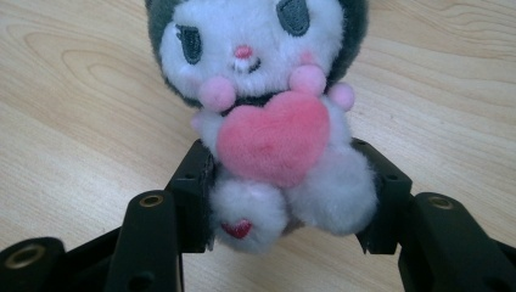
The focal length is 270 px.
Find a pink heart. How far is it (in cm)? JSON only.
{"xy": [274, 136], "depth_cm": 6.9}
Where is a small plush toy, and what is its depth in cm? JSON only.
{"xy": [254, 56], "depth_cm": 7.4}
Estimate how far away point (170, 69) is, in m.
0.081
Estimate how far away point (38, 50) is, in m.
0.179
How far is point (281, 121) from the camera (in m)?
0.070
